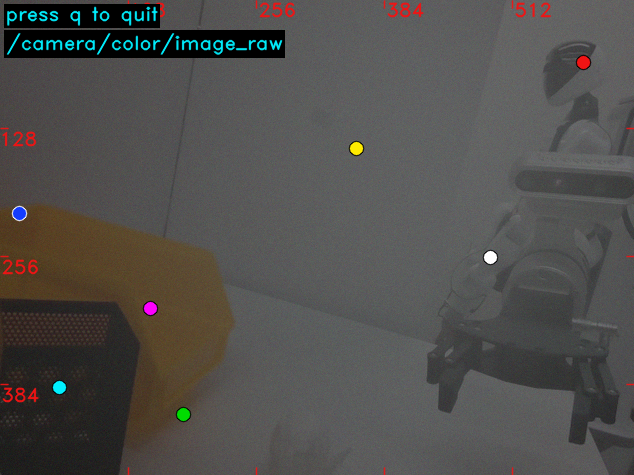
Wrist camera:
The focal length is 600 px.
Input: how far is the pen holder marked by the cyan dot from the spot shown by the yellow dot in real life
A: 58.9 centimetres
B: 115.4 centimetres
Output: A
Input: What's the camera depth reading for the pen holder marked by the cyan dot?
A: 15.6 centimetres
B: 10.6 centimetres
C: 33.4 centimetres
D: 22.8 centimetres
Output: C
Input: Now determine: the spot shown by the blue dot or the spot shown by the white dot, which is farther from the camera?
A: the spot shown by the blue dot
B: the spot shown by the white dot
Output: B
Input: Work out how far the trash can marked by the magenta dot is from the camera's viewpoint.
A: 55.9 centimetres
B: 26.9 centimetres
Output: A
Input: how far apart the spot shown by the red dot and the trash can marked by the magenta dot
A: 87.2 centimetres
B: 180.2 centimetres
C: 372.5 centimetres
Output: B
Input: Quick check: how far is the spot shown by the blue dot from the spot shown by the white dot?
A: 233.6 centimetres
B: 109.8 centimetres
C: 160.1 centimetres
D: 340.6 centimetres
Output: C
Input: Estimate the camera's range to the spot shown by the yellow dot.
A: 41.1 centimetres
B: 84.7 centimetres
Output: B
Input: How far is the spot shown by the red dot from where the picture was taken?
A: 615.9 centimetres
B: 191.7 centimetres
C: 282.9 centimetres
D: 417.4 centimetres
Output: B
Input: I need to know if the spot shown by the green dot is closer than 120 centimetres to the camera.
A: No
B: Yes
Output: B
